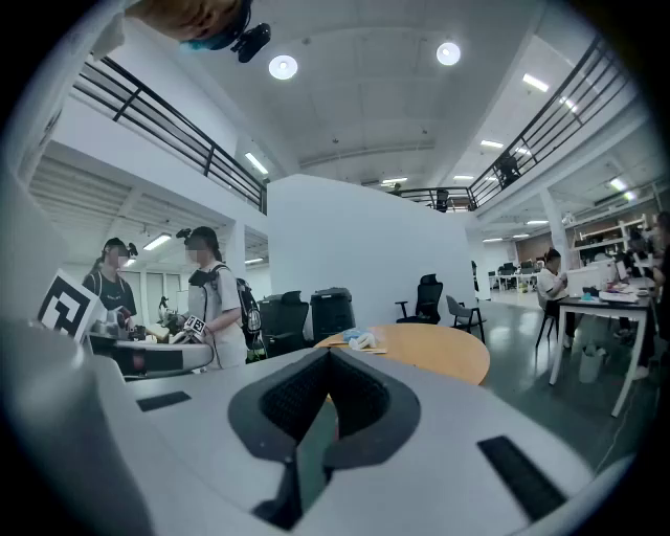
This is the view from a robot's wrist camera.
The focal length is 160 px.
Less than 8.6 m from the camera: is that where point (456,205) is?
yep

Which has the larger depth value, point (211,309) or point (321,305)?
point (321,305)

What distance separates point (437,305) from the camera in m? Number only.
2.04

